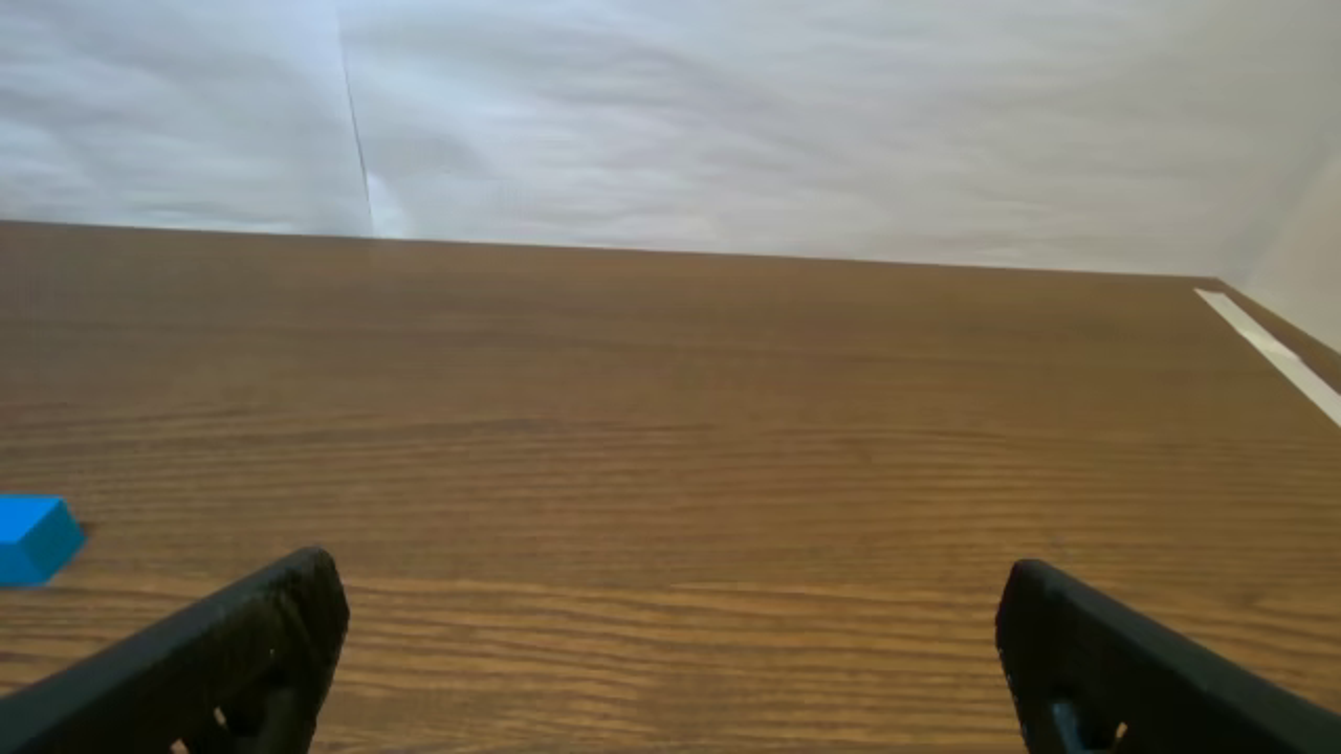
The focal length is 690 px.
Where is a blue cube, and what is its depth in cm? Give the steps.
Location: (38, 530)
Endpoints: (41, 497), (41, 581)
Apparent span = 581 - 497 = 84 px
Real span ≈ 3.5 cm
Distance from the camera = focal length × real span / apparent span = 690 × 3.5 / 84 = 28.8 cm
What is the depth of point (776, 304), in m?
0.55
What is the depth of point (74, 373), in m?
0.42
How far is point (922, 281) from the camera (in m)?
0.60
